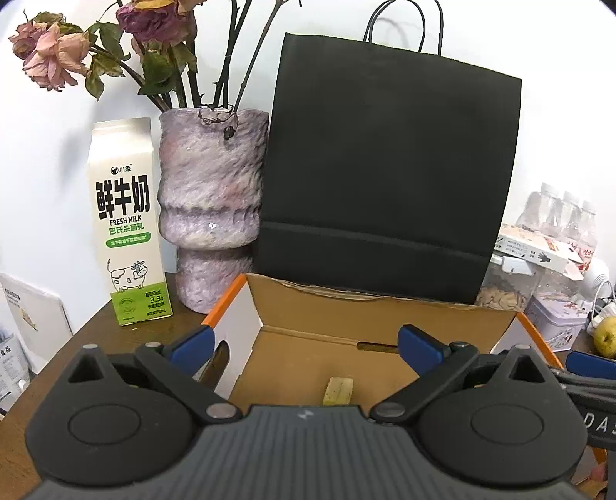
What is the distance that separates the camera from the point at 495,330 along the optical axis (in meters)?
0.284

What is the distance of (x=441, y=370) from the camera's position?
77mm

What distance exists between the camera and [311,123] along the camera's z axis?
0.830ft

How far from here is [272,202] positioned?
28.5 centimetres

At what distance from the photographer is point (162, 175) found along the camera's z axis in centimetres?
27.1

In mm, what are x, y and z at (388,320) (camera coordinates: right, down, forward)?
(89, 70, 298)

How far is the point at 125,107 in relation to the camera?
35.1cm

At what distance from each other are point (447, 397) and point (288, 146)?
254 mm

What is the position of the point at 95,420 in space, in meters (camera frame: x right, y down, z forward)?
(-0.048, 0.037, 0.044)

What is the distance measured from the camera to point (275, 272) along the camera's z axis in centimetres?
30.9

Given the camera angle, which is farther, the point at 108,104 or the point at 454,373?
the point at 108,104

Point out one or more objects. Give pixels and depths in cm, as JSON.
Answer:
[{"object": "box", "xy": [385, 312], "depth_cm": 29.4}]

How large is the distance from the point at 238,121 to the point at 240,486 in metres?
0.277

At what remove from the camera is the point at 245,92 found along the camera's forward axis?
1.113ft

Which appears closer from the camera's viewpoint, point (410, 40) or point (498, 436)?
point (498, 436)

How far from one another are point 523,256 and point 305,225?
26.2 cm

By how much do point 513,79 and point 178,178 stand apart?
14.07 inches

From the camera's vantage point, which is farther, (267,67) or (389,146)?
(267,67)
